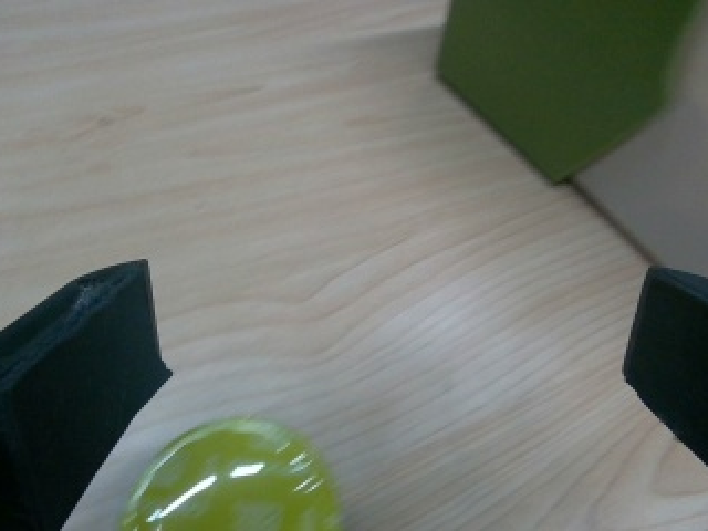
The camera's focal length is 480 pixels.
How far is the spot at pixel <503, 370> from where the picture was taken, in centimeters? 18.7 cm.
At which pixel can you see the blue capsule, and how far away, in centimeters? I can't spot any blue capsule.
